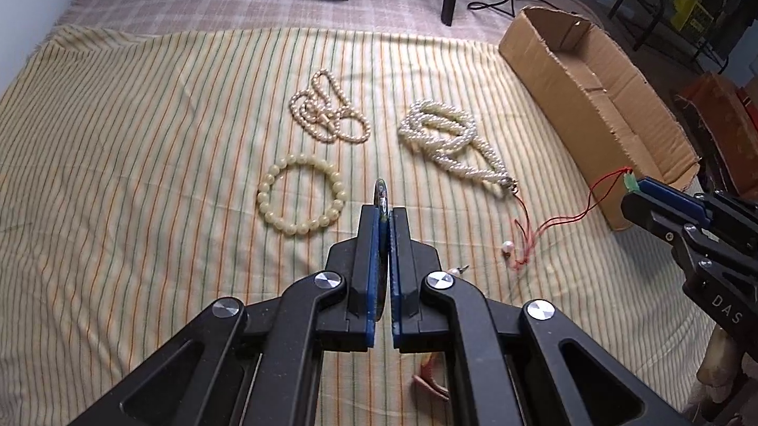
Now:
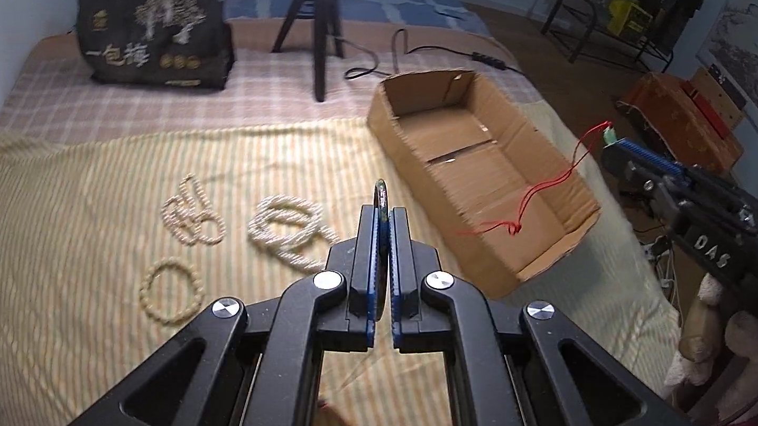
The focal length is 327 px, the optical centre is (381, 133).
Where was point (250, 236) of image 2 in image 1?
[403, 137]
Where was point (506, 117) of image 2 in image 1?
[618, 67]
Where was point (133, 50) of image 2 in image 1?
out of view
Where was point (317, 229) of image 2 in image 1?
[473, 137]
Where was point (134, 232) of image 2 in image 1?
[250, 126]
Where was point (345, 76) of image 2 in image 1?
[469, 7]
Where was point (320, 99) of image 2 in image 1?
[448, 23]
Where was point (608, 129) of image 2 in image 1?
moved
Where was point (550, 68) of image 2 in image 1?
hidden
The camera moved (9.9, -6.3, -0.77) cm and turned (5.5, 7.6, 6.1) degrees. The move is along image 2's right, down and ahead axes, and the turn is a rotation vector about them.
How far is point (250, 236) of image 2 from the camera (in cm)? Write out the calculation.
Match in image 1: (403, 137)
Lens distortion: too large to triangulate
Estimated depth ≈ 26.3 cm
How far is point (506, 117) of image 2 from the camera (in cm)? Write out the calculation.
Match in image 1: (618, 67)
Lens distortion: too large to triangulate
Estimated depth ≈ 40.5 cm
